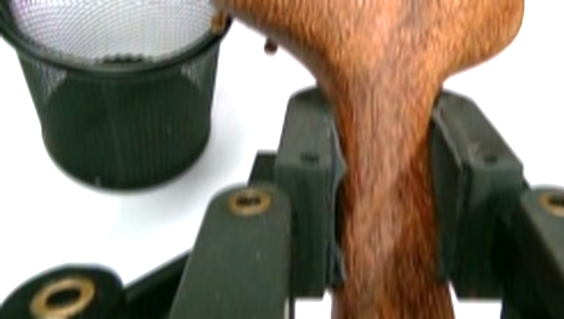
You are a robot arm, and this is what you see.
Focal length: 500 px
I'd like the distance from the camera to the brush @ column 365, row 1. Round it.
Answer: 7 centimetres
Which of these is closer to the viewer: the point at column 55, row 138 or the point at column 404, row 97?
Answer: the point at column 404, row 97
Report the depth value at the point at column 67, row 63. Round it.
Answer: 17 centimetres
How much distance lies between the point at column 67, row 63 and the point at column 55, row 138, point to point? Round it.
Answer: 7 centimetres
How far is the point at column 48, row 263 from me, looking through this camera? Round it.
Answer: 24 centimetres
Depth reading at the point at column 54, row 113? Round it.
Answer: 22 centimetres
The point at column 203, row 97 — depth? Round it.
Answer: 23 centimetres
